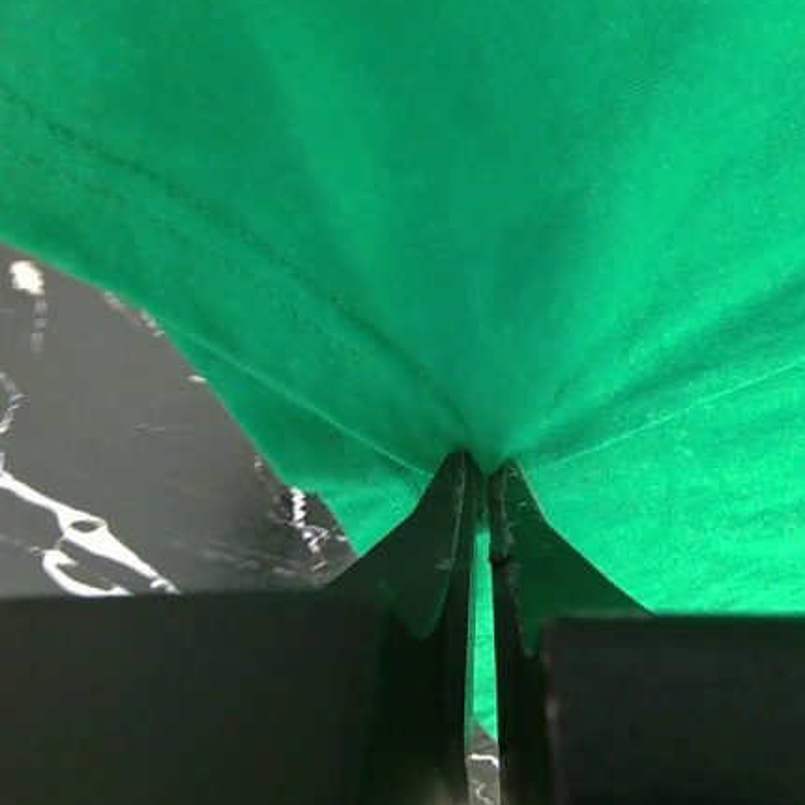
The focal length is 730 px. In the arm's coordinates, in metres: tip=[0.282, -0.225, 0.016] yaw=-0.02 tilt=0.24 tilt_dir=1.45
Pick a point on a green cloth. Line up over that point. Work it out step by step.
Green cloth: pixel (695, 223)
Spot straight below the gripper: (487, 460)
Error right in the image ≈ 0.035 m
Error up in the image ≈ 0.054 m
Image right, in the arm's axes = (cos(yaw), sin(yaw)) = (cos(-0.02), sin(-0.02)) = (1.000, -0.020)
Image up, in the arm's axes = (-sin(yaw), cos(yaw)) = (0.020, 1.000)
Move = error right * image right + error up * image up = 0.035 * (1.000, -0.020) + 0.054 * (0.020, 1.000) = (0.036, 0.053) m
Goal = tip + move = (0.282, -0.225) + (0.036, 0.053) = (0.318, -0.172) m
Length of the move = sqrt(0.036^2 + 0.053^2) = 0.064 m
Lined up to begin with (within 0.02 m)? 0.064 >= 0.02, so no
